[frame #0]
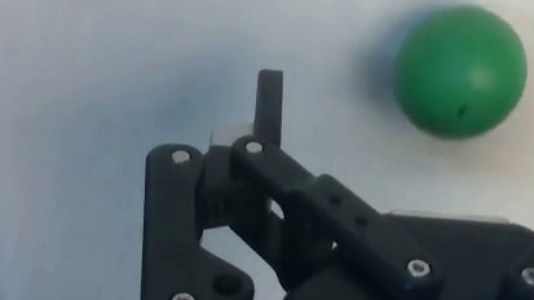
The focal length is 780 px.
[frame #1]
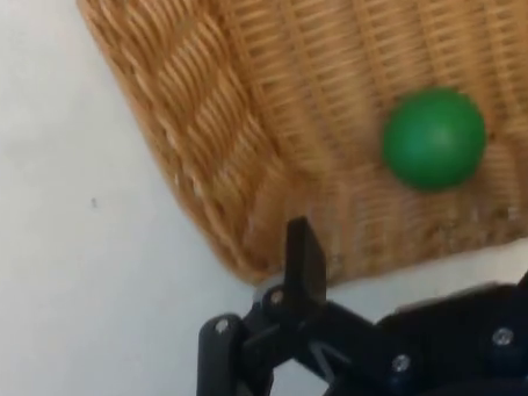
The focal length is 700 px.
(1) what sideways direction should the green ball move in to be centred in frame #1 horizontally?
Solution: left
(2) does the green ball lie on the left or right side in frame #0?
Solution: right
